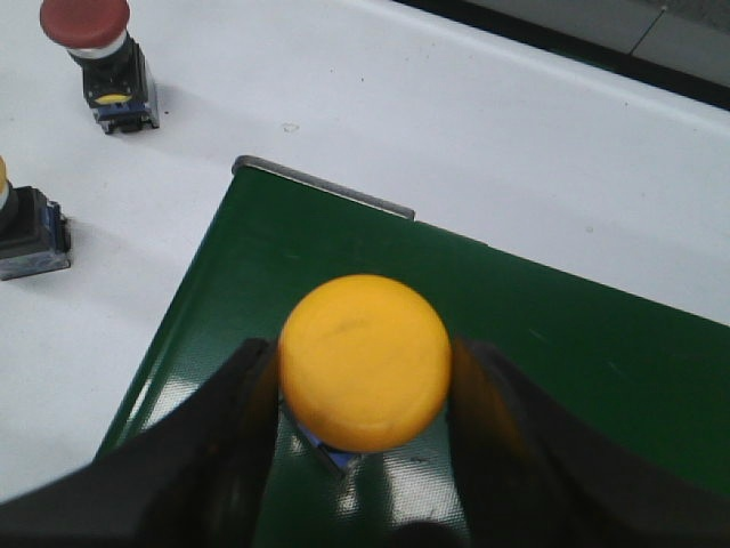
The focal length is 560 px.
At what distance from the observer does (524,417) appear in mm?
87

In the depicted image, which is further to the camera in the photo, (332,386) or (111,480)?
(332,386)

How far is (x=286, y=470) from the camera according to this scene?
19.3cm

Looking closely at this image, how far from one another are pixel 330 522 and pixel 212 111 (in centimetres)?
23.0

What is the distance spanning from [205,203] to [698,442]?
0.249m

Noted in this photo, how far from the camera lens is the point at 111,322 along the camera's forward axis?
27.5cm

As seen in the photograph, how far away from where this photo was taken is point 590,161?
334 millimetres

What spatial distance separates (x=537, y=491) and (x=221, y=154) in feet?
0.892

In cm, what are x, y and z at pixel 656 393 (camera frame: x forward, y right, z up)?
(21.5, 11.0, -5.5)

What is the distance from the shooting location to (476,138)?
333 millimetres

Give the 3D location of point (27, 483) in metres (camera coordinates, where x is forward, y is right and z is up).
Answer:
(0.245, -0.147, -0.102)

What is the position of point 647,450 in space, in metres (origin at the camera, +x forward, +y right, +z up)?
(0.206, 0.103, -0.074)

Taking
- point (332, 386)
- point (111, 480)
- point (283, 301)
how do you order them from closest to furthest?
point (111, 480)
point (332, 386)
point (283, 301)

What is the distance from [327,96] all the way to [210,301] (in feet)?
0.553

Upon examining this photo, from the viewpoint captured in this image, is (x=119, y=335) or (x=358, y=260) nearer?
(x=358, y=260)

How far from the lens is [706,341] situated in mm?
224

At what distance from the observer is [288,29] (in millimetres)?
350

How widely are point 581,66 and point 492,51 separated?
58 mm

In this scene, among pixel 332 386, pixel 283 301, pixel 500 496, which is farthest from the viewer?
pixel 283 301

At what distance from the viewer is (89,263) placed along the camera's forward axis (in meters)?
0.284

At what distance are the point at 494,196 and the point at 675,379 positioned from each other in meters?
0.138

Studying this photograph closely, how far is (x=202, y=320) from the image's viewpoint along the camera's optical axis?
210 mm

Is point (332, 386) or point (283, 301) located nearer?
point (332, 386)
